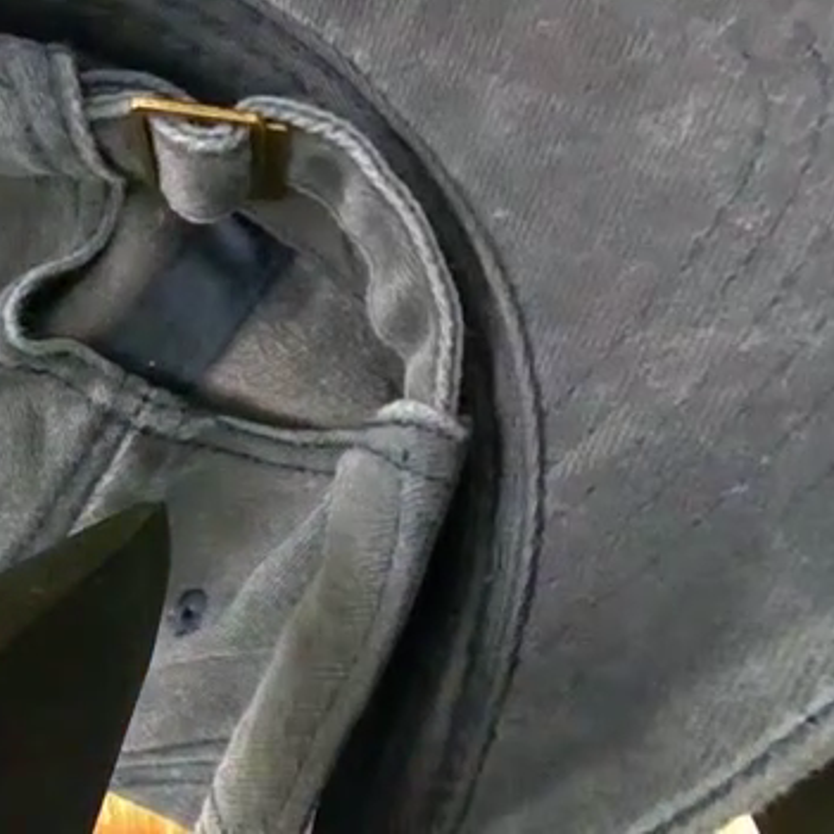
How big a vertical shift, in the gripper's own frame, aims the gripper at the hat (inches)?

Estimate: 1.5 inches up.

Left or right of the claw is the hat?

I'd say right.

